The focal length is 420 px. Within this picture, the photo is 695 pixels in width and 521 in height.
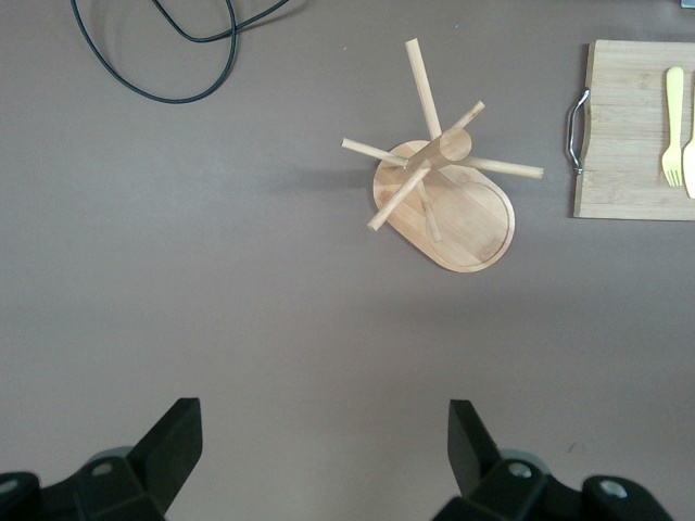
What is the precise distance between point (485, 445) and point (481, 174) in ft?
1.721

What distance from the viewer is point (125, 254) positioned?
602 mm

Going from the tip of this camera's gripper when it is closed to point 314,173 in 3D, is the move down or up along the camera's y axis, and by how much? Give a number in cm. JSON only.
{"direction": "up", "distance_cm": 19.2}

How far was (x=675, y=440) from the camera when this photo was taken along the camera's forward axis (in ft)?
2.156

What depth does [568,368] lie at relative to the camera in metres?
0.639

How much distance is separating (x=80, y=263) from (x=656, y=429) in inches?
35.76

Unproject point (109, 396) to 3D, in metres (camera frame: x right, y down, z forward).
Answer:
(-0.365, 0.198, 0.629)

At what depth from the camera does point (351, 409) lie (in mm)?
640

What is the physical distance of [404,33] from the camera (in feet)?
1.875

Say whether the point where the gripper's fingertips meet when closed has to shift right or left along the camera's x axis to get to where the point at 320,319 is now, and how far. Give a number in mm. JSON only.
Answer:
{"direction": "left", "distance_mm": 34}

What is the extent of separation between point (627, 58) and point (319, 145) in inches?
17.11

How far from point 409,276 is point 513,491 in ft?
1.713

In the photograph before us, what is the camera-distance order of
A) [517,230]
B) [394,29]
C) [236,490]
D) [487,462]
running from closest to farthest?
[487,462], [394,29], [517,230], [236,490]

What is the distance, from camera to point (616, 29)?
0.575 m

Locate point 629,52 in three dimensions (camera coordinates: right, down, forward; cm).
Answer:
(37.7, -28.8, 56.6)

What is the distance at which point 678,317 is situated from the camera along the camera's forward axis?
0.631 meters

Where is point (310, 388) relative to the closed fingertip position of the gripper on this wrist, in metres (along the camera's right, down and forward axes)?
(-0.051, 0.123, 0.470)

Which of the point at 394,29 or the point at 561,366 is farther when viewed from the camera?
the point at 561,366

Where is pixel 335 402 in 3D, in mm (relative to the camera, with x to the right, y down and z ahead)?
(-24, 208, 638)

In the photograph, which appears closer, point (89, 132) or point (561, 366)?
point (89, 132)

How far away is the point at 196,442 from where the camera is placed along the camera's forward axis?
0.147 m

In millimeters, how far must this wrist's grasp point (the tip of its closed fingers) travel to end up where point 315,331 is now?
462

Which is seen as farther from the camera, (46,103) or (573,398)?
(573,398)

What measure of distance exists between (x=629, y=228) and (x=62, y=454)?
0.918 meters

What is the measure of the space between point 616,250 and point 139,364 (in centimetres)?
72.7

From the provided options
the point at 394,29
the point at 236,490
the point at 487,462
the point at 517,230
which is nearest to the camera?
the point at 487,462

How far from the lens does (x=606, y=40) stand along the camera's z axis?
0.563 metres
